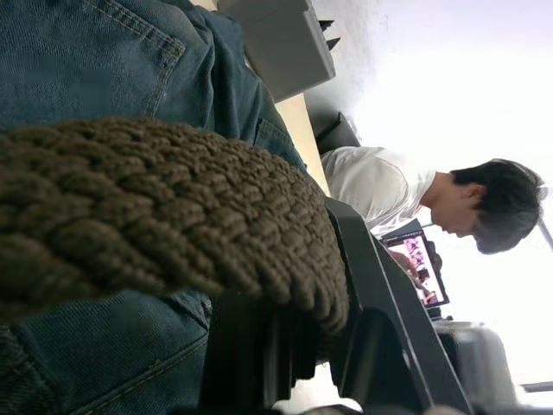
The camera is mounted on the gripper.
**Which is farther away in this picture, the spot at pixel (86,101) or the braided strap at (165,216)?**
The spot at pixel (86,101) is further away.

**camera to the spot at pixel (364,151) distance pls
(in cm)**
That's 100.9cm.

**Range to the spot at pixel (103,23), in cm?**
Looks like 17.5cm.

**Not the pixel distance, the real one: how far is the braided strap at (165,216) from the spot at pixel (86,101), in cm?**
Roughly 17.3cm in a straight line.

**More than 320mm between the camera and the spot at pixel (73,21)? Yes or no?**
no

